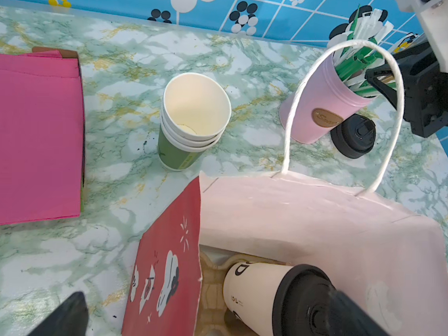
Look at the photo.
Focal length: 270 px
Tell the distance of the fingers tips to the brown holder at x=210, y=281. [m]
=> 0.287 metres
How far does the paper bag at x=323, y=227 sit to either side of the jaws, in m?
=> 0.125 metres to the right
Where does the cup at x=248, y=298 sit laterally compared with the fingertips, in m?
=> 0.053 metres to the right
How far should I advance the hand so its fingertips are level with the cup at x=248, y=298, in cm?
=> 13.5 centimetres
